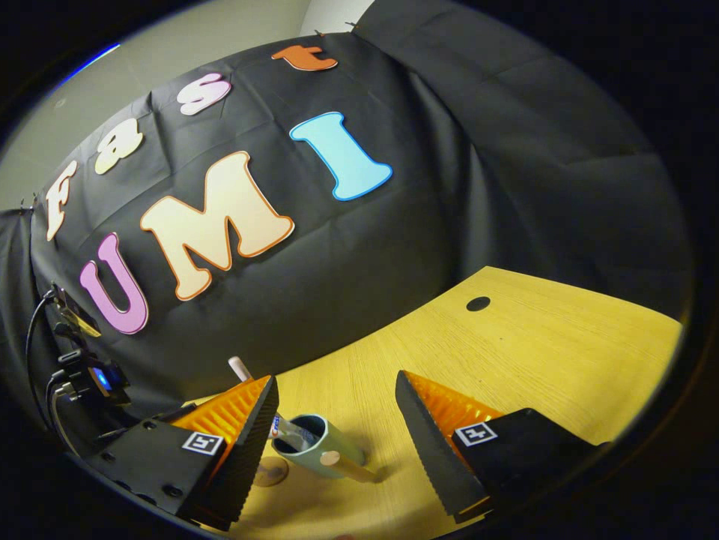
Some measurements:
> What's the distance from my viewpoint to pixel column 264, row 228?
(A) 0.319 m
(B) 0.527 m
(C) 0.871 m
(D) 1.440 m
(B)
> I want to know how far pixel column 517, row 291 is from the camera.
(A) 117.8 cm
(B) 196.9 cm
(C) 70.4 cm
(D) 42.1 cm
(D)
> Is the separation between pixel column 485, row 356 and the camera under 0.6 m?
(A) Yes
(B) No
(A)
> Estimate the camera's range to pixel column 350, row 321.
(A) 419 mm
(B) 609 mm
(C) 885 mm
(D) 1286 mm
(B)
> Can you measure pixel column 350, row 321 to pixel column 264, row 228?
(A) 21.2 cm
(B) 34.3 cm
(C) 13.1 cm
(B)
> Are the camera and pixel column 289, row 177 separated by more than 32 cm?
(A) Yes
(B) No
(A)
